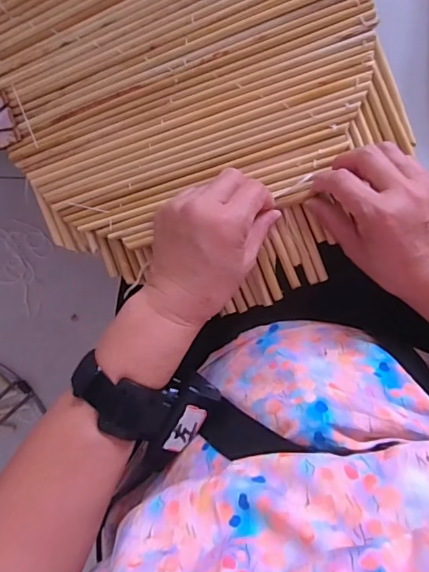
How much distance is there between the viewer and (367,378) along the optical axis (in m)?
0.33

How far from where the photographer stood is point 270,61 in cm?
34.4

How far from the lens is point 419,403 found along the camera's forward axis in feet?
1.07

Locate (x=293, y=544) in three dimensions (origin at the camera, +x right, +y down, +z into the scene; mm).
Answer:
(42, 132, 257)

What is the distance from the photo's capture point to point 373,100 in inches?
13.47

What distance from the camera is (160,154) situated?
15.13 inches

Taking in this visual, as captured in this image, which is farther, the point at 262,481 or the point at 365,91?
the point at 365,91

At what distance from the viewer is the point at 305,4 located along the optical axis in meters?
0.33

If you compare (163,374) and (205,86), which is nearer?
(163,374)

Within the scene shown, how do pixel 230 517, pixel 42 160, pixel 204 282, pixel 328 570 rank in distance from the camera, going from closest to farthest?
pixel 328 570, pixel 230 517, pixel 204 282, pixel 42 160

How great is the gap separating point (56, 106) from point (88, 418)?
272mm

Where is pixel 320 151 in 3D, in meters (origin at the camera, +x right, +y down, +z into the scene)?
(0.088, -0.113, 0.355)

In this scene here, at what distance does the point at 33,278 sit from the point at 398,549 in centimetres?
62.8

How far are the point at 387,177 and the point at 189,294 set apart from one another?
163mm

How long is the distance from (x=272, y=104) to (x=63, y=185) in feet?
0.68

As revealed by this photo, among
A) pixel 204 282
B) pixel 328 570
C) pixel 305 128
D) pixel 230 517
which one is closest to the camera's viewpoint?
pixel 328 570

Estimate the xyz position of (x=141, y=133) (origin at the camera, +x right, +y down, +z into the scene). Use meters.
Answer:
(-0.064, -0.136, 0.383)

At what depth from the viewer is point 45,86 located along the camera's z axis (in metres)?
0.39

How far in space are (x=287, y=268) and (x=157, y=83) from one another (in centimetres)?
19.7

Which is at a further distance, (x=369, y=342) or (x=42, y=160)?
(x=42, y=160)

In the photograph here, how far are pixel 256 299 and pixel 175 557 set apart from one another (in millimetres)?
203

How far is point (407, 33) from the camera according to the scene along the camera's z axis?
0.60 metres

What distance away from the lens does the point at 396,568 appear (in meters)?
0.22
